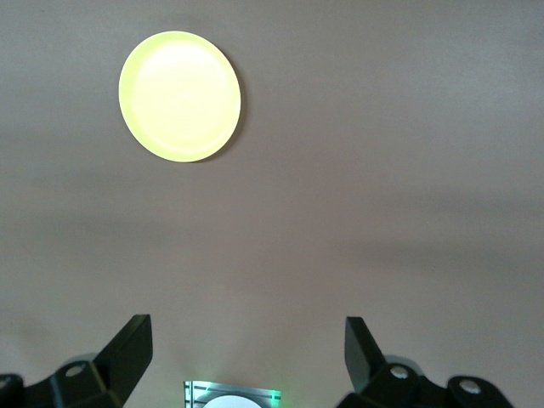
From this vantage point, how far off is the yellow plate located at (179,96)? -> About 49.6 centimeters.
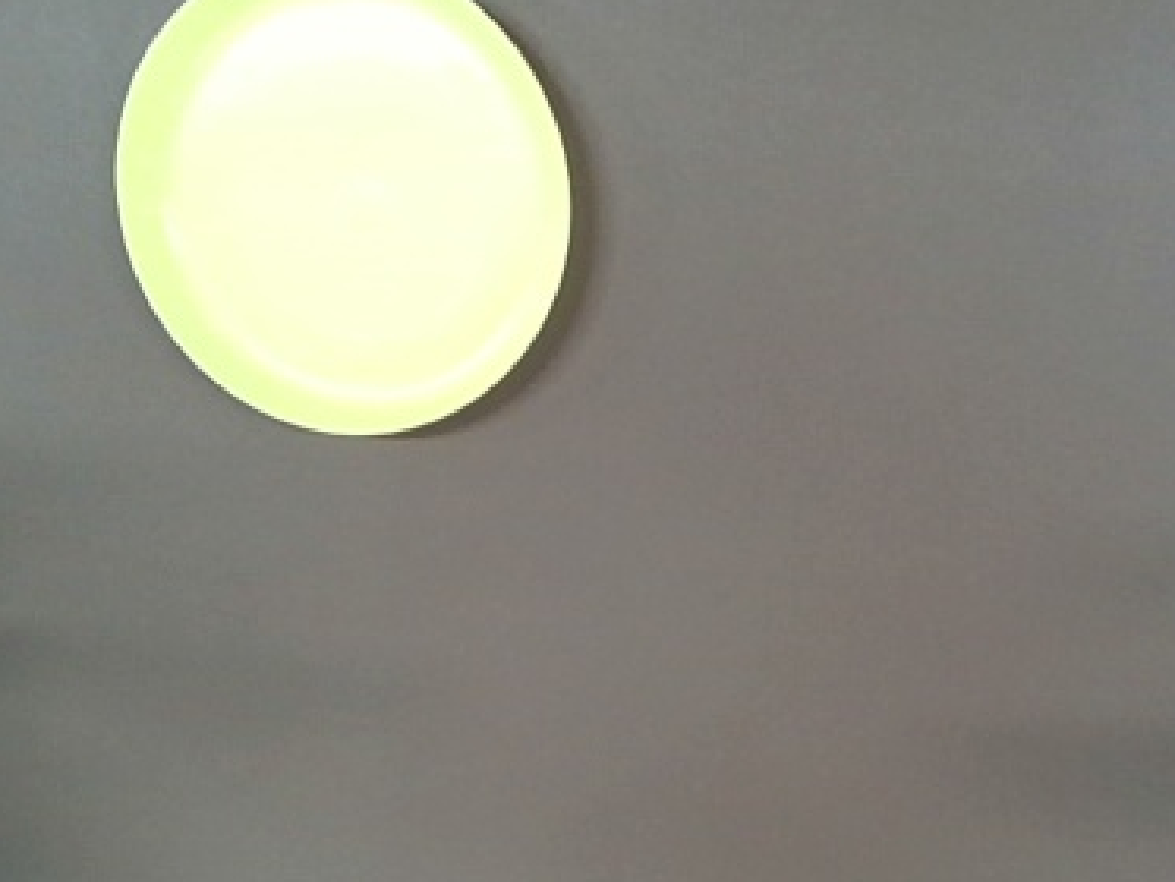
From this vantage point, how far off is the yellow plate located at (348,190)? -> About 49.4 centimeters.
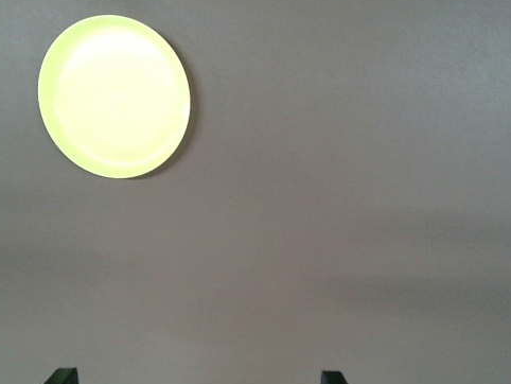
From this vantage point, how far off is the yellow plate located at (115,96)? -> About 49.6 centimeters.
